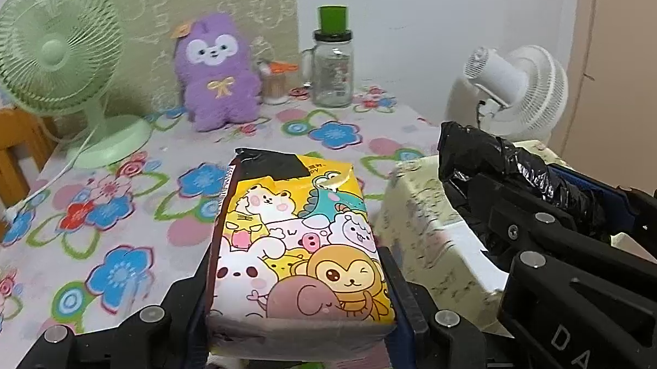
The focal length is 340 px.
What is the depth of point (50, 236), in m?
0.350
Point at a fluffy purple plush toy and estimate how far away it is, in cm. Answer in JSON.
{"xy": [212, 59], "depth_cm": 54.8}
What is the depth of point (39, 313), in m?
0.252
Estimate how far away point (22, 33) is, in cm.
31.9
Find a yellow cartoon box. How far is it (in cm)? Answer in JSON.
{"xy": [297, 287], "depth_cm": 8.0}
